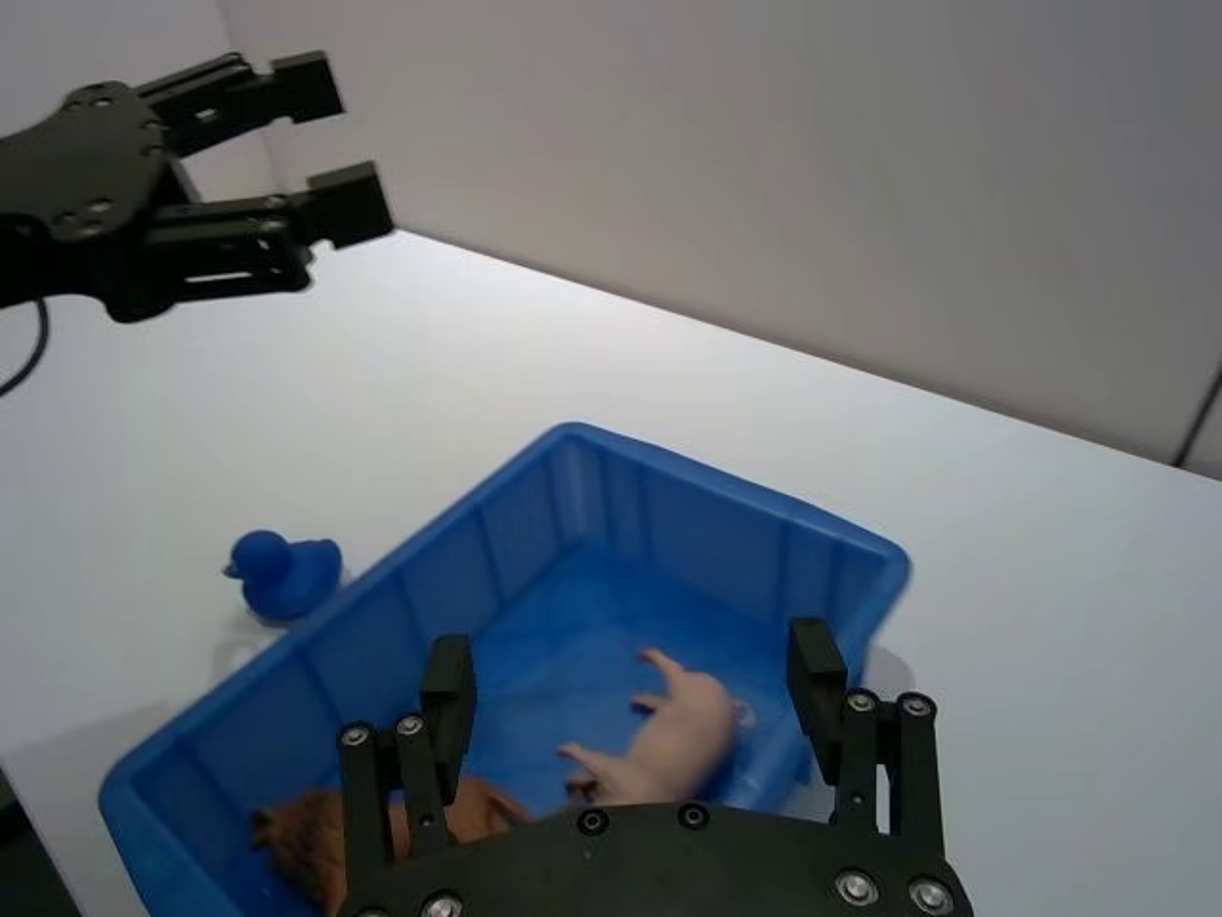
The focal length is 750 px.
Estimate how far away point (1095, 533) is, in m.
0.387
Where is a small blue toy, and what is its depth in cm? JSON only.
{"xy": [291, 577], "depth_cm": 37.5}
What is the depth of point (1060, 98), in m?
0.378
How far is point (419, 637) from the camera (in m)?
0.327
